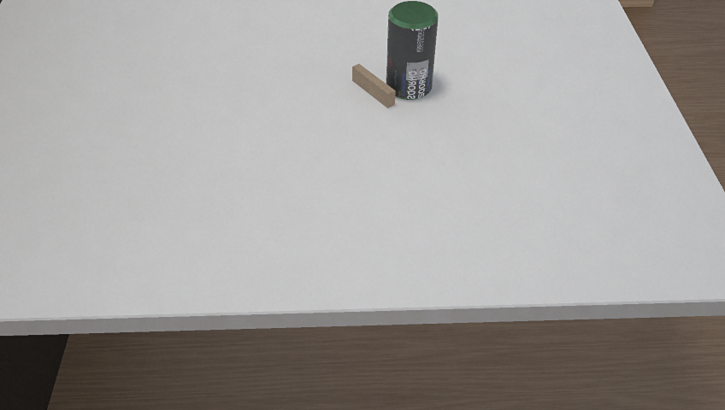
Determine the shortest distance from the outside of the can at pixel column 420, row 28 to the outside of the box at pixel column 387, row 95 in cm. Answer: around 1.0 cm
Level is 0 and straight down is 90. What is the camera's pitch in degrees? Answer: around 46°
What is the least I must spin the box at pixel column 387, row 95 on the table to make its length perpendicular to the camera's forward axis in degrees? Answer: around 52°
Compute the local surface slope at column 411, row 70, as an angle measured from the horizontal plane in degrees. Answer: around 90°
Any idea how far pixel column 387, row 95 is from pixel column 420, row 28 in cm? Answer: around 10.3 cm
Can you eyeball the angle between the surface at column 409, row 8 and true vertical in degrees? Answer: around 90°
